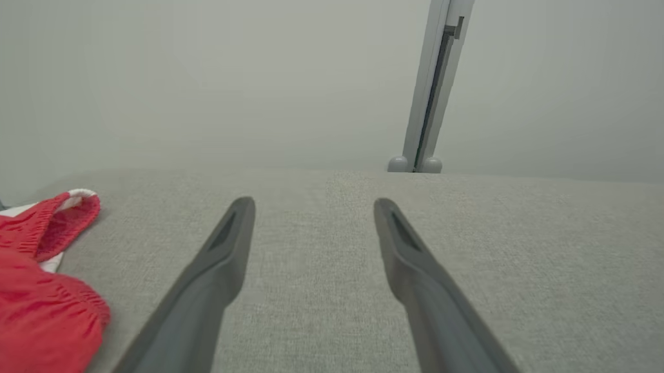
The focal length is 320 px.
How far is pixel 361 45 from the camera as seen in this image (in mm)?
535

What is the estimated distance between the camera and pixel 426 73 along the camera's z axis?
564mm

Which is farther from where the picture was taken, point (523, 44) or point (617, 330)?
point (523, 44)

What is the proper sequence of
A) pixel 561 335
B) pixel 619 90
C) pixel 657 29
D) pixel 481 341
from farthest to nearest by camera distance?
pixel 619 90 → pixel 657 29 → pixel 561 335 → pixel 481 341

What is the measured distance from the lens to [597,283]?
0.739 ft

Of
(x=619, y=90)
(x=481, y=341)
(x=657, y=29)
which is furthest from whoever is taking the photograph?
(x=619, y=90)

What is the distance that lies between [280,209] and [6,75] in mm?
682

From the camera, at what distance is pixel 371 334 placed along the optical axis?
0.189 m

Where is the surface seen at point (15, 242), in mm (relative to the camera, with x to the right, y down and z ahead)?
(-232, 41, 215)

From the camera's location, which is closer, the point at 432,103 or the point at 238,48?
the point at 238,48

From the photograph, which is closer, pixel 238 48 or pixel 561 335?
pixel 561 335

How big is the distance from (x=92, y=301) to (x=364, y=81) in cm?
51.0

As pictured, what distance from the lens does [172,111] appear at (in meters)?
0.603

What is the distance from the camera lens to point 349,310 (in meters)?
0.202

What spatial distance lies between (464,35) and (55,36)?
0.714 meters

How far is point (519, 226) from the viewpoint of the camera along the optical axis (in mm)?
281

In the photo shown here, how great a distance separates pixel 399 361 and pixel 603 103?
671 millimetres

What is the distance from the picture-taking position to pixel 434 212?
297mm

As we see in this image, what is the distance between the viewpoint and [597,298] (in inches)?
8.41

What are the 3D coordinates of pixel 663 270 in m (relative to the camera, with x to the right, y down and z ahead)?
(0.258, 0.065, 0.238)

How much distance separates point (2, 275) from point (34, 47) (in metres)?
0.590

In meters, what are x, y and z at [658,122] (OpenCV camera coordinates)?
(0.636, -0.124, 0.596)

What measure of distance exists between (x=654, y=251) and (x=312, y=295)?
0.944 ft
